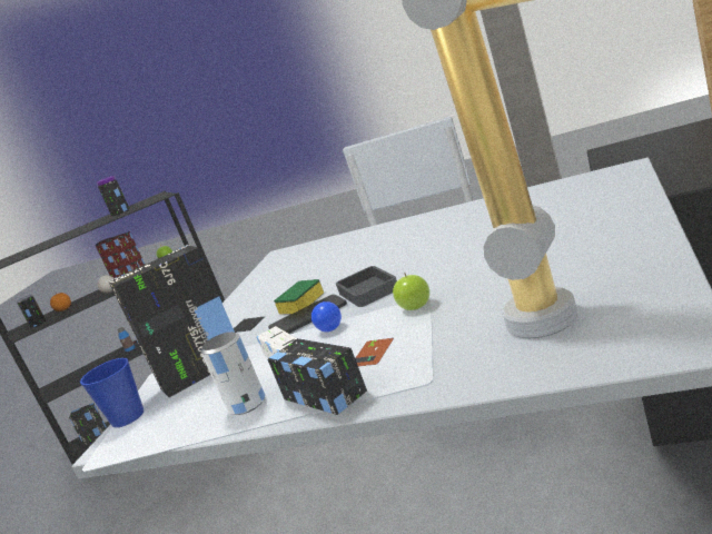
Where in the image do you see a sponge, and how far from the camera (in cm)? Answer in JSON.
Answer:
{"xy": [298, 296], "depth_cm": 150.6}

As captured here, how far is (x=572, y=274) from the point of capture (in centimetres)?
124.2

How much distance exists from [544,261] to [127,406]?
0.753m

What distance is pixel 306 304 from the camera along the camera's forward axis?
4.998 feet

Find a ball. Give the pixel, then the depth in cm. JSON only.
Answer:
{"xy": [326, 316], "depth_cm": 132.7}

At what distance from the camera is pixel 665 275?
1.123 meters

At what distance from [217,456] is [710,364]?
714mm

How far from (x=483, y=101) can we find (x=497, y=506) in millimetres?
1261

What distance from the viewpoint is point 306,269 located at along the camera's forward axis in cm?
177.6

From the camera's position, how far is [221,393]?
1.157 m

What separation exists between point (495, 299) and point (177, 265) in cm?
57.1

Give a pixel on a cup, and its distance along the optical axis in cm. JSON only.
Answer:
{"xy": [115, 392], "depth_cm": 124.7}

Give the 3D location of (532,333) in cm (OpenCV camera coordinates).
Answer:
(26.4, 9.9, 107.1)

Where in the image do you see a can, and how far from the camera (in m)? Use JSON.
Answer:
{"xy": [233, 373], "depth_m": 1.137}

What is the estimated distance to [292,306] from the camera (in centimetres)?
150.9

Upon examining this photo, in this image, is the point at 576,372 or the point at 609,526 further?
the point at 609,526

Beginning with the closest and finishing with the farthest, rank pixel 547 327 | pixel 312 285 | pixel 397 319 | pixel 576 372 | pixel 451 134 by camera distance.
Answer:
pixel 576 372
pixel 547 327
pixel 397 319
pixel 312 285
pixel 451 134

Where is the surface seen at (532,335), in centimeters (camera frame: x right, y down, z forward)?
(26.4, 10.2, 107.3)

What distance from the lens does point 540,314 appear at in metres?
1.067

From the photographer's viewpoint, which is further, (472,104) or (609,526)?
(609,526)

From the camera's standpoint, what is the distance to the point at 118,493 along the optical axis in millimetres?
2620
